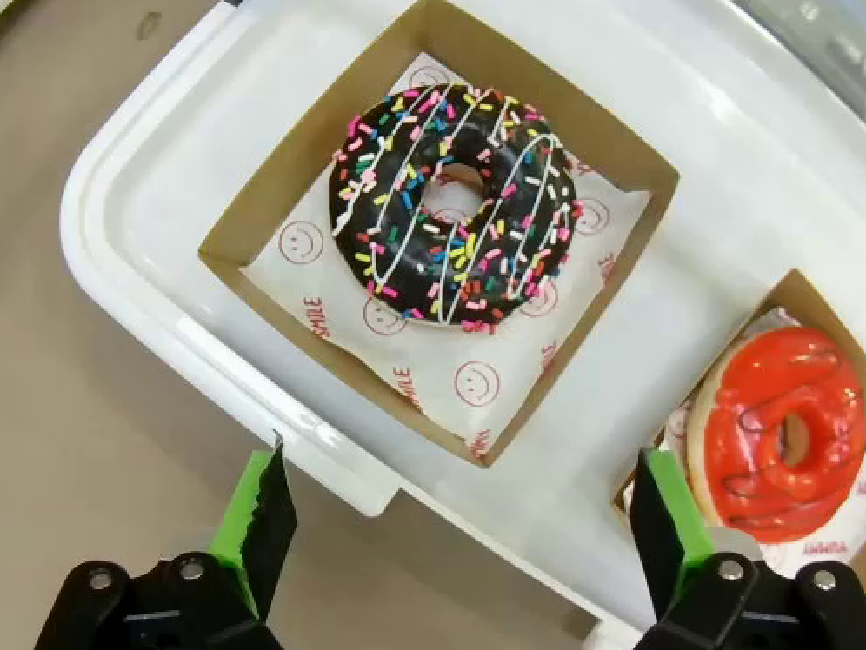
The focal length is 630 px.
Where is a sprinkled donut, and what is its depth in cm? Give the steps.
Pixel: (475, 268)
Endpoints: (331, 183), (572, 225)
Apparent size = sqrt((572 - 331)**2 + (225 - 183)**2) = 245 px
Actual size ~ 8.8 cm
Depth = focal length * actual size / apparent size = 630 * 8.8 / 245 = 22.6 cm
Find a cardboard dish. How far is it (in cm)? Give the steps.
Pixel: (433, 25)
Endpoints: (333, 372), (558, 73)
Apparent size = sqrt((558 - 333)**2 + (372 - 73)**2) = 374 px
Actual size ~ 14.4 cm
Depth = focal length * actual size / apparent size = 630 * 14.4 / 374 = 24.3 cm
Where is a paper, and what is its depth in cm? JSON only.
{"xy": [465, 379], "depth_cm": 23.2}
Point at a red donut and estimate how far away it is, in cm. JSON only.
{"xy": [772, 484], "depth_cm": 22.1}
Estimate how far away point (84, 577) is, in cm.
8.4
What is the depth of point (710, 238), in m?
0.27
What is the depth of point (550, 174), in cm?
22.5
